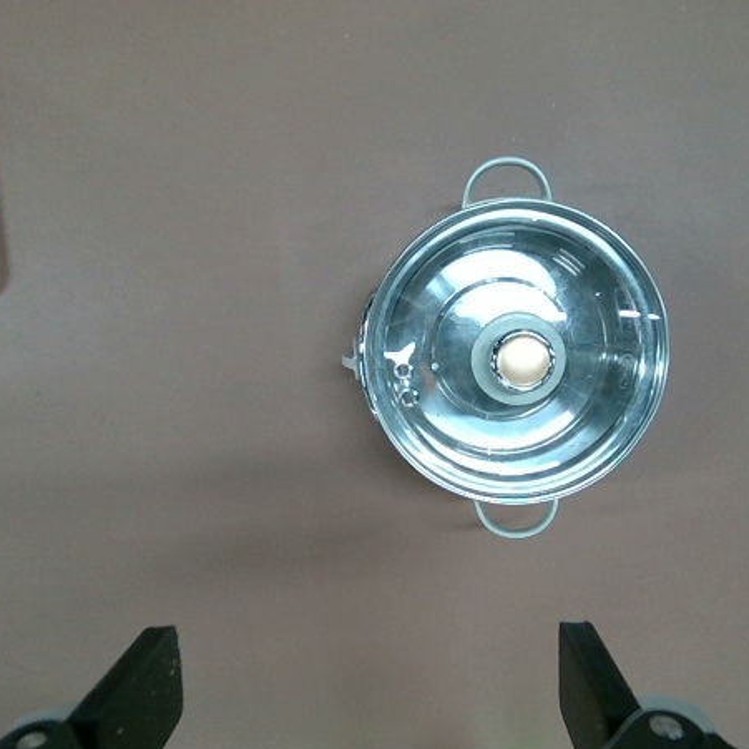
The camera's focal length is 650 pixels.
what is distance of the pot to the camera
Answer:
I'd estimate 457 mm.
Grasp planning: width of the pot?
Answer:
It's about 240 mm across.
